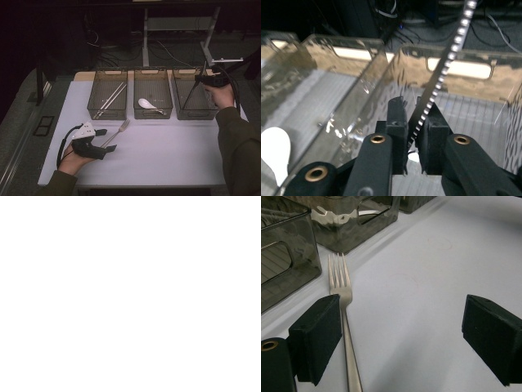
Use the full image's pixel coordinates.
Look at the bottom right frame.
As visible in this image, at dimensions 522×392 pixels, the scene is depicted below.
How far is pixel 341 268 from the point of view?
0.732 feet

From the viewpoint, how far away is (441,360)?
161 millimetres

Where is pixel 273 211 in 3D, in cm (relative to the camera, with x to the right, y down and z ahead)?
(-13.7, -9.5, 20.0)

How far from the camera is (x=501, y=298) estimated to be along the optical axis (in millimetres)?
222

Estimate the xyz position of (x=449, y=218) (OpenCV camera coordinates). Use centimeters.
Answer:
(11.4, -14.9, 35.2)

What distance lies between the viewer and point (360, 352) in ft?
0.516

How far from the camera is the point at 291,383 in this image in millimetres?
47

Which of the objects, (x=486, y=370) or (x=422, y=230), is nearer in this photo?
(x=486, y=370)

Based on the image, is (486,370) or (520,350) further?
(486,370)

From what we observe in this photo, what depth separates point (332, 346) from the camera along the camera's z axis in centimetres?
8.5

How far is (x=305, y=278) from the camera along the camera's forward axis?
0.639ft

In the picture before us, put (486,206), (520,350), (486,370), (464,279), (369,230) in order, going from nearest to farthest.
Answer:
(520,350)
(486,370)
(464,279)
(369,230)
(486,206)

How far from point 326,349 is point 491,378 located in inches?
5.82

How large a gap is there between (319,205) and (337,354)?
16.6cm

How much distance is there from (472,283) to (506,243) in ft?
0.463

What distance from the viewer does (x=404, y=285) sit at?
218 millimetres

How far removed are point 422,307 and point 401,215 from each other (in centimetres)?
21.7
